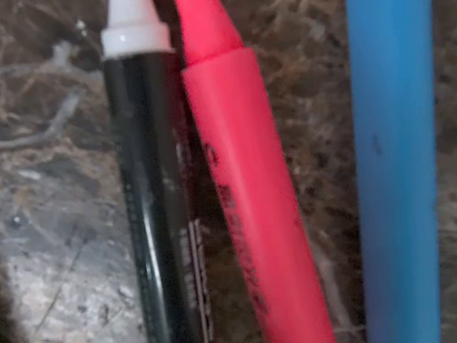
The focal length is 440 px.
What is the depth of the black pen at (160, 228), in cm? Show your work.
Physical span ≈ 1.3 cm
Edge pixels: (131, 233), (197, 222)
Apparent span = √((197 - 131)² + (233 - 222)²) = 67 px
Depth = focal length × physical span / apparent span = 440 × 1.3 / 67 = 8.5 cm
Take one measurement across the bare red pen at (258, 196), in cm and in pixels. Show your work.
Physical span ≈ 1.5 cm
Edge pixels: (222, 208), (293, 186)
Apparent span = √((293 - 222)² + (208 - 186)²) = 74 px
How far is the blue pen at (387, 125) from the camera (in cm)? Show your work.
Physical span ≈ 1.4 cm
Edge pixels: (354, 127), (434, 124)
Apparent span = √((434 - 354)² + (127 - 124)²) = 80 px
Depth = focal length × physical span / apparent span = 440 × 1.4 / 80 = 7.7 cm
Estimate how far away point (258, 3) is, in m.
0.09
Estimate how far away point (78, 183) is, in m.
0.10
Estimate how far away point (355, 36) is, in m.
0.08
